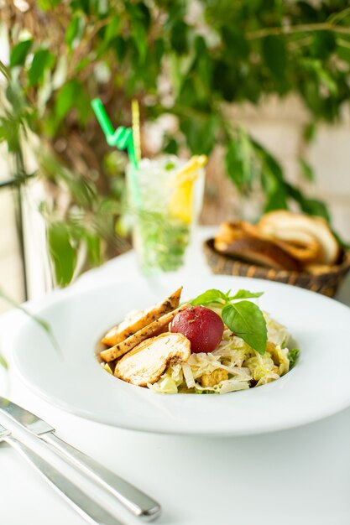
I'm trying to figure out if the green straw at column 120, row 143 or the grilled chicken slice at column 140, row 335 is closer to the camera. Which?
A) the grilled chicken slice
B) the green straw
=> A)
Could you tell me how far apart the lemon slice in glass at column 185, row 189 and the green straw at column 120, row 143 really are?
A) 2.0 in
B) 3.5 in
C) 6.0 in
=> B)
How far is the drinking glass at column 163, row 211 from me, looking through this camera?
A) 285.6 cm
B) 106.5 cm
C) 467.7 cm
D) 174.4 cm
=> B)
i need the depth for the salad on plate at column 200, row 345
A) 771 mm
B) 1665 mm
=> A)
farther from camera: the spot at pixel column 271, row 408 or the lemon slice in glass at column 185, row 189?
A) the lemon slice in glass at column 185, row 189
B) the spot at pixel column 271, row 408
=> A)
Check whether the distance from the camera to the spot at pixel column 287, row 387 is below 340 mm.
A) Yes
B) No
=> B)
